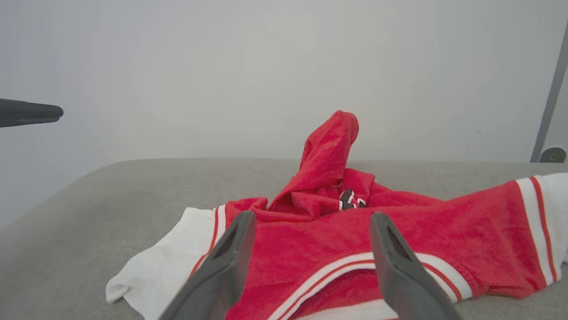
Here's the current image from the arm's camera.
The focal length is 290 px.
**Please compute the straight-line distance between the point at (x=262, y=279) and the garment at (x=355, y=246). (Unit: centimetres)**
8.1 cm.

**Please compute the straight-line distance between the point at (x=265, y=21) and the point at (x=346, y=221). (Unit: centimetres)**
47.0 cm.

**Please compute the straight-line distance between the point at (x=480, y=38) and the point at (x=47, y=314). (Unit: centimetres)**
67.8 cm.

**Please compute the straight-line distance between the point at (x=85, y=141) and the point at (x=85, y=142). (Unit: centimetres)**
0.4 cm.

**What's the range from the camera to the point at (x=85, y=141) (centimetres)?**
86.8 cm.

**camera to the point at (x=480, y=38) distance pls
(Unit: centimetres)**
45.6 cm.

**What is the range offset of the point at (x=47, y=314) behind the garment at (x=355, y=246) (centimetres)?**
6.2 cm.

